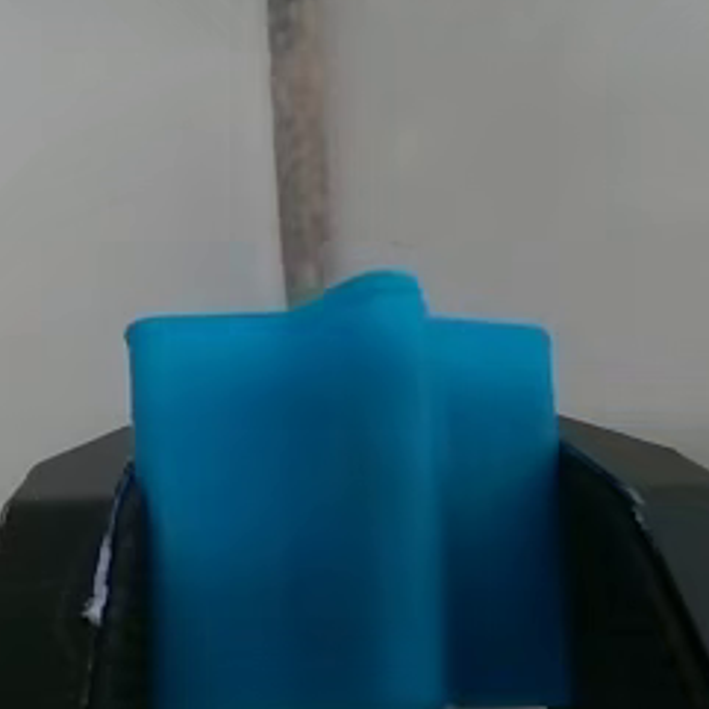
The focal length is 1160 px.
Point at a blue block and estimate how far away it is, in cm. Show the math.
Position in the image: (351, 448)
Endpoints: (148, 511), (553, 483)
Span in pixels = sqrt((553 - 148)**2 + (511 - 483)**2) = 406 px
Physical span ~ 2.9 cm
Depth = focal length * physical span / span in pixels = 1160 * 2.9 / 406 = 8.3 cm
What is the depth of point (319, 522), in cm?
7.9
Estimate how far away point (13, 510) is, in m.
0.077
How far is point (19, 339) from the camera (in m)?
0.105
